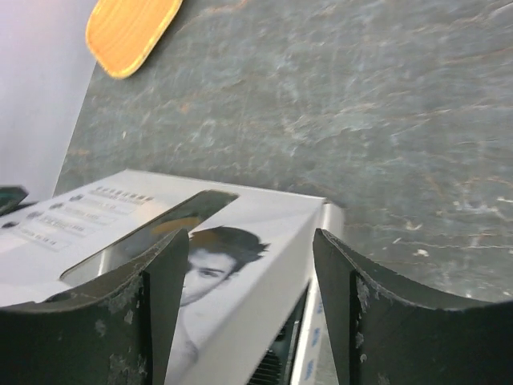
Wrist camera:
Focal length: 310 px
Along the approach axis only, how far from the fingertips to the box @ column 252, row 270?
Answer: 0.6 centimetres
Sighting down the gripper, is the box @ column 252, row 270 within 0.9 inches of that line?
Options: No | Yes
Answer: No
